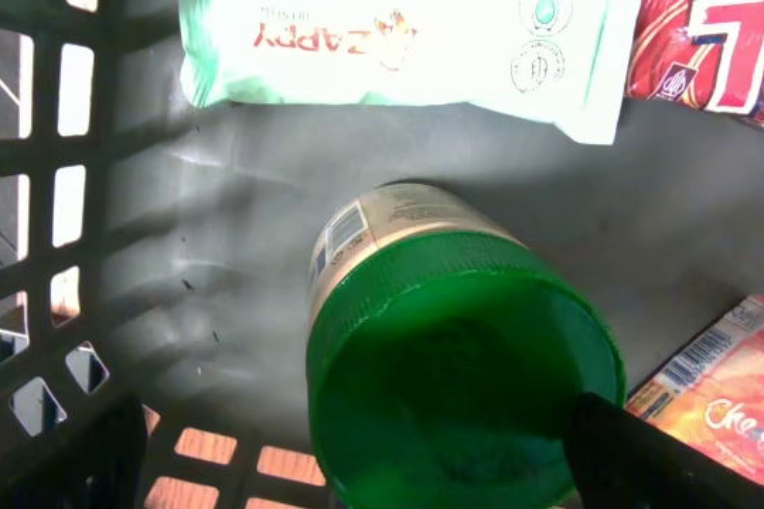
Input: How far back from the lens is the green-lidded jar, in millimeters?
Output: Approximately 86 mm.
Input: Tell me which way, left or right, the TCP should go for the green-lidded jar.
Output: Right.
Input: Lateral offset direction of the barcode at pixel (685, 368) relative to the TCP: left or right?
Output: Right.
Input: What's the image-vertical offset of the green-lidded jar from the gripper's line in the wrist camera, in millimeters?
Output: Up 20 mm.
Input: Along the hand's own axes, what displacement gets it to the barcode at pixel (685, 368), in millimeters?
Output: Right 126 mm, down 41 mm, forward 64 mm.
